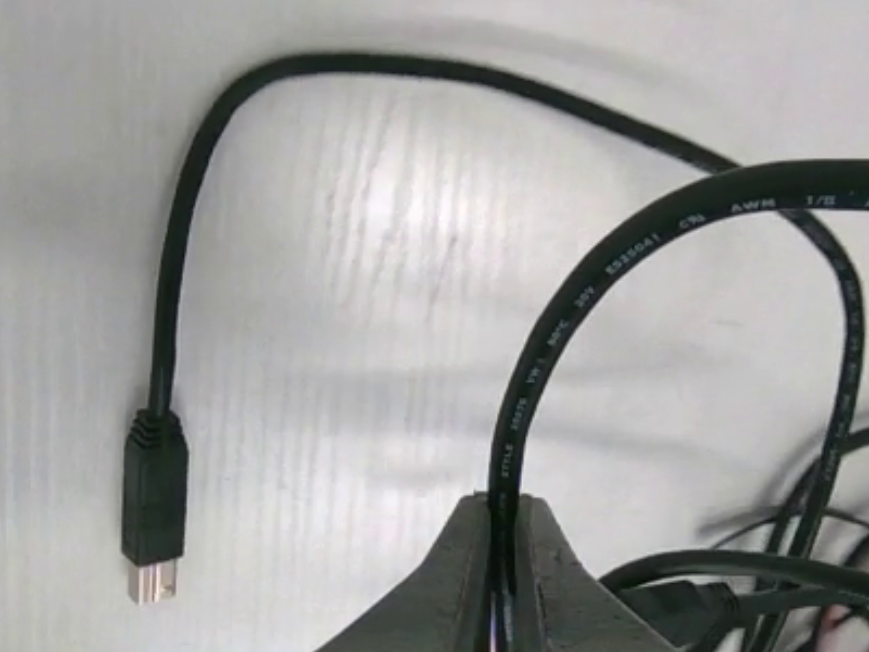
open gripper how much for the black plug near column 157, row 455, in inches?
Best guess: 0.6 inches.
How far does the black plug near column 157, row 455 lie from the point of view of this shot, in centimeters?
Close to 21.5 centimeters.
